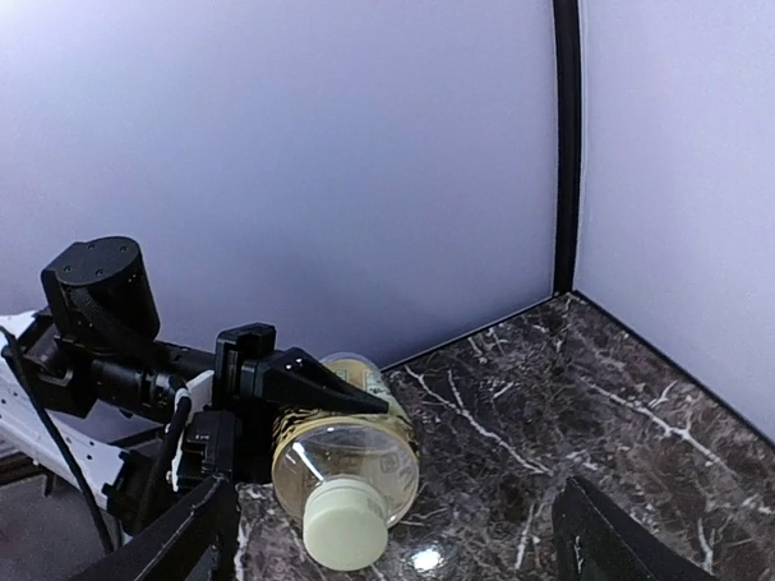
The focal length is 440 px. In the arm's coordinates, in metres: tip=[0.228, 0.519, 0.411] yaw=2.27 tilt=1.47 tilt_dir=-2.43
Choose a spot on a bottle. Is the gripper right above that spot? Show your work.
Bottle: at (324, 465)
Spot straight below the gripper: below the image
Offset right in the image ≈ -0.036 m
Offset up in the image ≈ 0.055 m
Image right, in the arm's axes = (cos(yaw), sin(yaw)) = (cos(2.27), sin(2.27)) = (-0.644, 0.765)
Image up, in the arm's axes = (-sin(yaw), cos(yaw)) = (-0.765, -0.644)
Move = offset right * image right + offset up * image up = -0.036 * (-0.644, 0.765) + 0.055 * (-0.765, -0.644) = (-0.019, -0.063) m
New position = tip + move = (0.228, 0.519) + (-0.019, -0.063) = (0.209, 0.456) m
Distance to move = sqrt((-0.019)^2 + (-0.063)^2) = 0.066 m
Lined up (within 0.02 m)? 0.066 >= 0.02, so no
